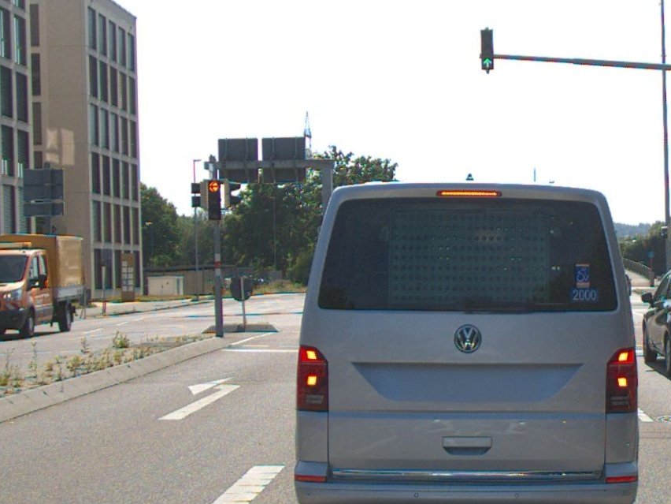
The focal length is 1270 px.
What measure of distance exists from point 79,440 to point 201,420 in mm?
1678

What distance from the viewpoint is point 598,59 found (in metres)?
26.8

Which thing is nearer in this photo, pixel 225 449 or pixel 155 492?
pixel 155 492

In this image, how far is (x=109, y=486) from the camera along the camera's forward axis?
936cm

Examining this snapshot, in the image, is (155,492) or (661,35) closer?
(155,492)

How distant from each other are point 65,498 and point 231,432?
140 inches

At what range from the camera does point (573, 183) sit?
21.4 ft

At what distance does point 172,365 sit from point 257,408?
5.89m

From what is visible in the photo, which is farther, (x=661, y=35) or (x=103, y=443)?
(x=661, y=35)

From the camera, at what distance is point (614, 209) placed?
21.3 feet

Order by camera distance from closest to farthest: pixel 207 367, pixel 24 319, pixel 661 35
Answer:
pixel 207 367 → pixel 24 319 → pixel 661 35

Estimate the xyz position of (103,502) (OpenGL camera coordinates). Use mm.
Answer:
(-1502, -1563, -8594)

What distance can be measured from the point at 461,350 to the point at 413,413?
1.29 feet

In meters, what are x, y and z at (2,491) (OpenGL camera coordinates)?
(-2.29, -1.59, -9.21)

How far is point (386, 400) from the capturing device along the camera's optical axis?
6.44m

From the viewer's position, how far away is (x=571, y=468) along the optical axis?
20.7 ft

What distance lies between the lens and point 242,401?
14981 mm

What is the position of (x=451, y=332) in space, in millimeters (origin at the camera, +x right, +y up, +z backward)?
(584, -385, -6403)

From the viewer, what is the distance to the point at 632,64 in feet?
87.9

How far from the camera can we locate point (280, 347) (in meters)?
24.4

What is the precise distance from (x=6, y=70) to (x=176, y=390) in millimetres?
70766

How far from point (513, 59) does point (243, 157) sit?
92.9ft

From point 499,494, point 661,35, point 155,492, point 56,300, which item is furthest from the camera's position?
point 661,35
